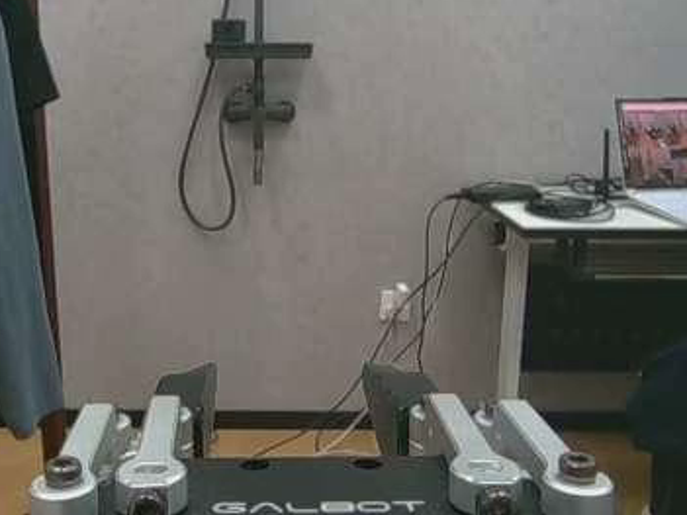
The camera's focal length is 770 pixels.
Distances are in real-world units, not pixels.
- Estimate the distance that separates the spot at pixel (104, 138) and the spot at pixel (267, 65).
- around 0.5 m
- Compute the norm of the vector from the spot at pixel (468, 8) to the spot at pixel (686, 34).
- around 0.6 m
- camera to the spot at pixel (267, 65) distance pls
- around 2.1 m
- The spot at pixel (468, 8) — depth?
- around 2.1 m
